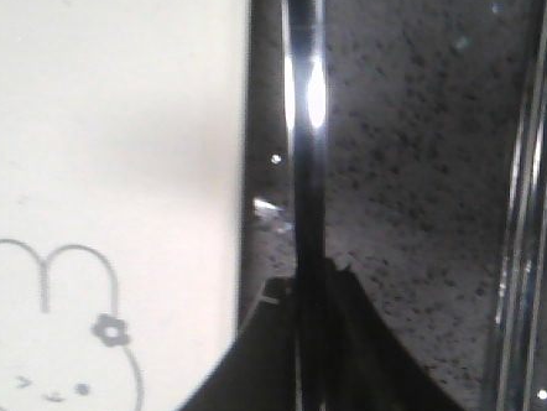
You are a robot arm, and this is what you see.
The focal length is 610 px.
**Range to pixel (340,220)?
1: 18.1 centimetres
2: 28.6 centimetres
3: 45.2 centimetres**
1

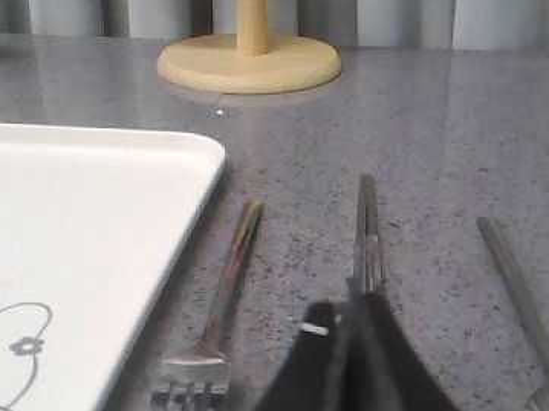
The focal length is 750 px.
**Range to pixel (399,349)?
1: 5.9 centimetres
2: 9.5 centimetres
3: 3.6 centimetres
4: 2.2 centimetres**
2

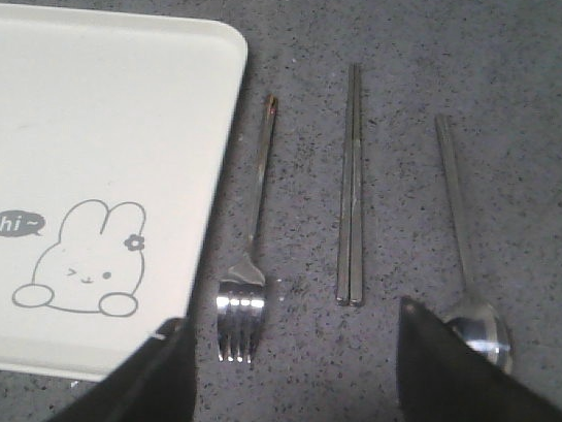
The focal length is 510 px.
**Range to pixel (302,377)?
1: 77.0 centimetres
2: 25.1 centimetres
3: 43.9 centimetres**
2

